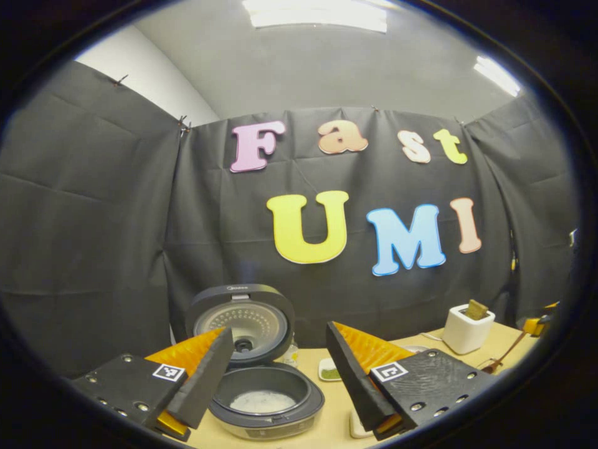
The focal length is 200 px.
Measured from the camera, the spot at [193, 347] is 9.6 centimetres away.
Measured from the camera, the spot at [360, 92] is 190.3 centimetres away.
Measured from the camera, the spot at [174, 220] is 86.9 centimetres away.
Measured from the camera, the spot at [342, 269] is 78.4 centimetres away.
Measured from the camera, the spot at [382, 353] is 8.8 centimetres away.
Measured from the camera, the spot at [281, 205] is 86.5 centimetres away.
